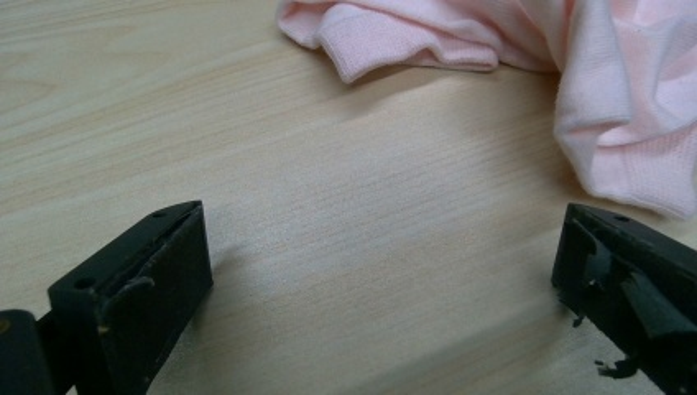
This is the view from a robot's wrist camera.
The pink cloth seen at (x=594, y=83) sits 8.6 cm from the camera.
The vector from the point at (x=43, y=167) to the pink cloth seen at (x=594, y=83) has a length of 16.1 cm.
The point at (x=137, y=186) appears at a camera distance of 11.0 cm.
